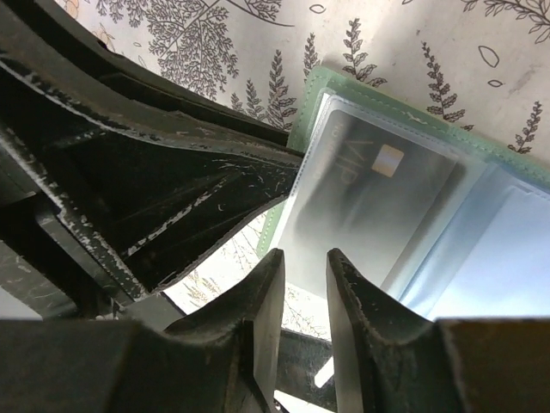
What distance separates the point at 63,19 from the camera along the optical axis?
11.8cm

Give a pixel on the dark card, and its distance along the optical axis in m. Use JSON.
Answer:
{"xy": [369, 206], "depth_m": 0.152}

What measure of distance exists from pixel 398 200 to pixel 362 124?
0.033 m

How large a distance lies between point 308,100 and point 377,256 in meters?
0.073

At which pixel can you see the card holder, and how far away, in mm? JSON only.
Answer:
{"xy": [317, 95], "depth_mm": 155}

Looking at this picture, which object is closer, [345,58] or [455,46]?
[455,46]

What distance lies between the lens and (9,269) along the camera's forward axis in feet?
0.335

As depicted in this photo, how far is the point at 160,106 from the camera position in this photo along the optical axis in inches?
5.24

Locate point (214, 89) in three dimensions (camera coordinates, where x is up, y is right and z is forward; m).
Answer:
(0.058, -0.030, 0.190)

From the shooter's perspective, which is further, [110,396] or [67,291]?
[67,291]

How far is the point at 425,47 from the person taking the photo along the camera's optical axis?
0.422ft

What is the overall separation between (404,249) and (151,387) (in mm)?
130

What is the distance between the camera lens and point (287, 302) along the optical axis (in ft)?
0.700

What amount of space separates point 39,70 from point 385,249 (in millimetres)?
129

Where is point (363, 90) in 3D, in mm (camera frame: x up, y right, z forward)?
(46, 35, 145)

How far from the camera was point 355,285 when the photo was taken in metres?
0.099

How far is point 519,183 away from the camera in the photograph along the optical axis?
0.118 metres

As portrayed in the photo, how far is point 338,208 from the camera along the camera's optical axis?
0.523ft
